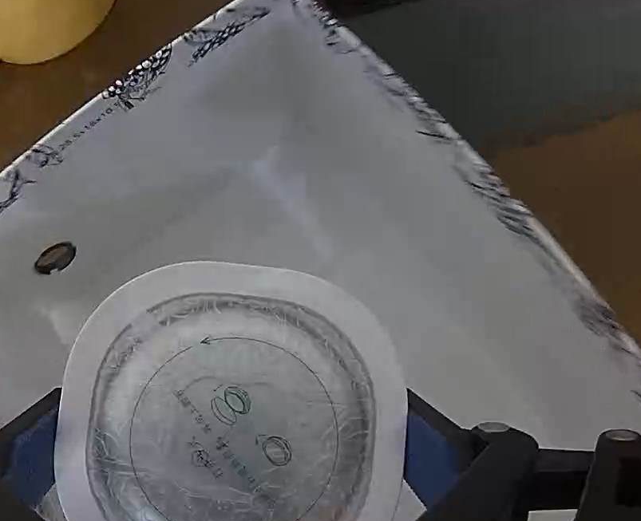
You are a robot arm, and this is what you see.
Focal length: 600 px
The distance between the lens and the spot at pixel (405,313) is 24.1 centimeters.
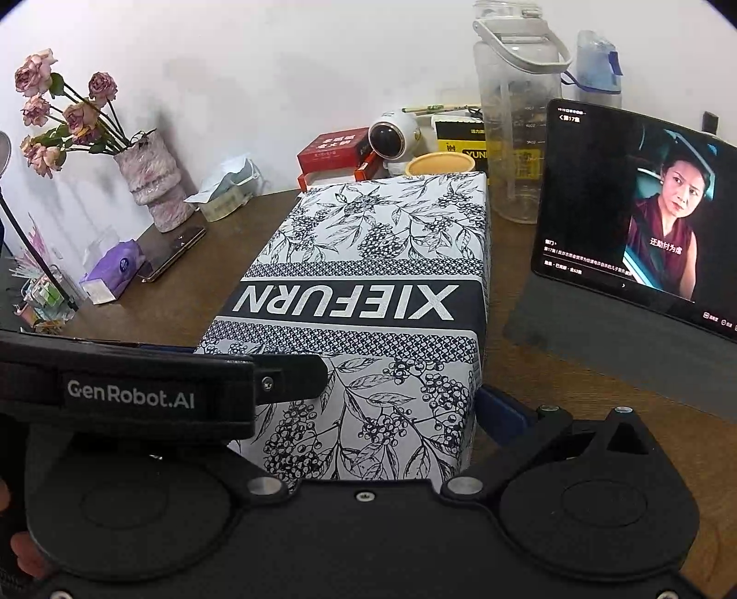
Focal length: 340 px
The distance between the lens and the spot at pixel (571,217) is 29.0 centimeters.
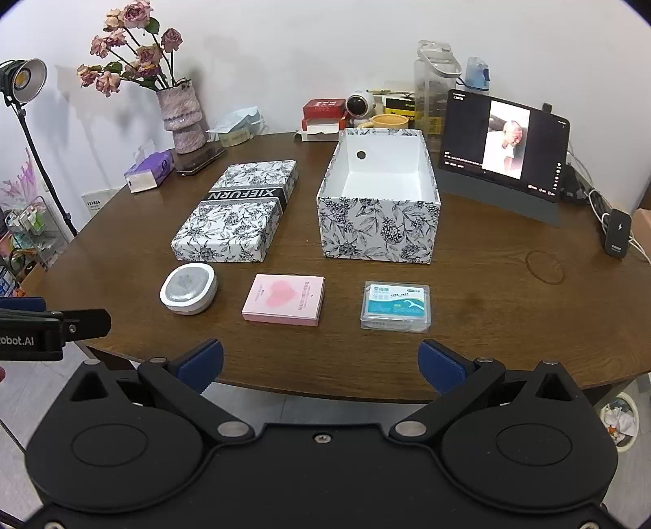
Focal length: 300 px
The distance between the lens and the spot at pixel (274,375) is 31.5 centimeters.
